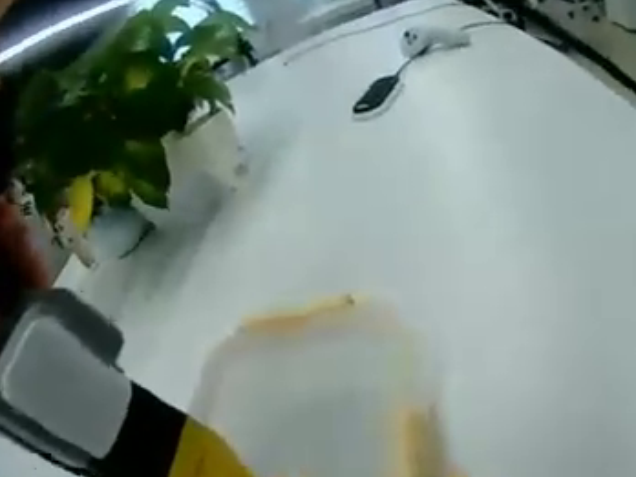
Question: Along the viewing direction, how far away is the round white table near (x=611, y=329)? Round it.
Answer: Approximately 0.16 m.

Question: How far is the green potted plant near (x=127, y=128) from me, looking through this camera? Round it.
Answer: Approximately 0.40 m.

Question: Distance, the green potted plant near (x=127, y=128) to the round white table near (x=611, y=329)? Round it.
Answer: Approximately 0.49 m.

Question: Guess how far the spot at pixel (x=222, y=218) is from the lens. Round it.
Answer: Approximately 0.49 m.

Question: Looking at this photo, what's the depth of the spot at pixel (x=258, y=408)? Round it.
Answer: Approximately 0.24 m.

Question: The spot at pixel (x=357, y=474) or the spot at pixel (x=68, y=180): which one is nearer the camera?
Answer: The spot at pixel (x=357, y=474).

Question: The spot at pixel (x=68, y=180) and the spot at pixel (x=357, y=474): distance? Round it.
Answer: Approximately 0.42 m.

Question: Which is further off, the spot at pixel (x=477, y=22) or the spot at pixel (x=331, y=108)?
Answer: The spot at pixel (x=477, y=22).

